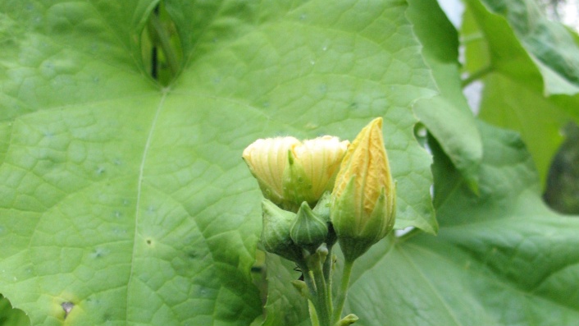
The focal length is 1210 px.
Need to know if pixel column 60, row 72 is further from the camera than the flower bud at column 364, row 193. Yes.
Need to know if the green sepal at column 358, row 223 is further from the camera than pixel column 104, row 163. No.
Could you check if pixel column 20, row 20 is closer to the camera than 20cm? No.
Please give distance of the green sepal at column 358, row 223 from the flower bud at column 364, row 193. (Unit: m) 0.009m.
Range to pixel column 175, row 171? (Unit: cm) 43.8cm.
